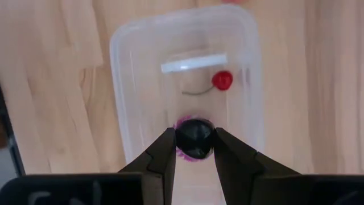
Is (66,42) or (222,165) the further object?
(66,42)

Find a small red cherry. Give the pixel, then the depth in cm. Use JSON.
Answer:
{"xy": [222, 81], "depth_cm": 20.9}

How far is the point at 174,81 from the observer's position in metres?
0.240

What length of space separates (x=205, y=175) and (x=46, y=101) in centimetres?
26.4

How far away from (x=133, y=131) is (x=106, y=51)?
11.8cm

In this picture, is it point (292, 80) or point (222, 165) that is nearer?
point (222, 165)

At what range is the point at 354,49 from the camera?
0.198 m

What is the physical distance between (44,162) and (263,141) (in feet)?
1.139

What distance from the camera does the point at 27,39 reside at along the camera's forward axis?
0.897 feet

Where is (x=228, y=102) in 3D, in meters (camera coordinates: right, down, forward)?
(0.059, -0.002, 0.233)

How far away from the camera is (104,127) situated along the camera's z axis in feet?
0.896

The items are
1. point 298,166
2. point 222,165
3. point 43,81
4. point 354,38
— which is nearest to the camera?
point 222,165

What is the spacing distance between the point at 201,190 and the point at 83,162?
0.621 feet

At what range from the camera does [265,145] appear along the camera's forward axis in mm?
233

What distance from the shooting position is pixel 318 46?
204mm

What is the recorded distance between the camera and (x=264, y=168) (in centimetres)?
6.3

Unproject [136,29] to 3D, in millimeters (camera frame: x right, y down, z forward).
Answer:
(-58, -96, 239)

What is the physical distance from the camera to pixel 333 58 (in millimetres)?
203
